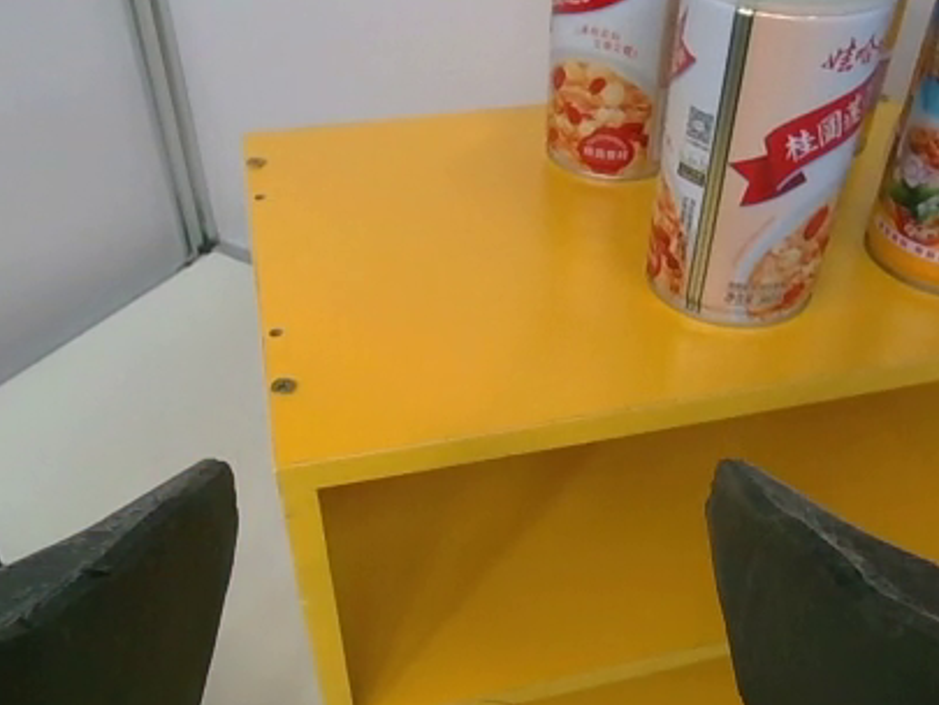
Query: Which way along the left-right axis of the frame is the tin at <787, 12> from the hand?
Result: right
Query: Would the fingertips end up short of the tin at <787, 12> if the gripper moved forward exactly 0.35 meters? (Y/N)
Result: N
